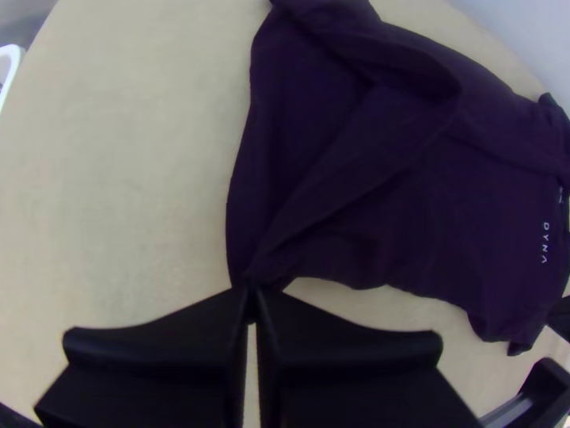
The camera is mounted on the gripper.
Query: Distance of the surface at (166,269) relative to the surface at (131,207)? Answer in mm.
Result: 52 mm
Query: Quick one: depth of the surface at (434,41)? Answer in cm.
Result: 24.4 cm
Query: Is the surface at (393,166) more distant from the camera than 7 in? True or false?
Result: true
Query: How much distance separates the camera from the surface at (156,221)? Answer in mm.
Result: 178 mm
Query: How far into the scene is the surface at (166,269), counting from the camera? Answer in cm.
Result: 17.7 cm
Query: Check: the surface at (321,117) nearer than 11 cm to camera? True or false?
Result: false
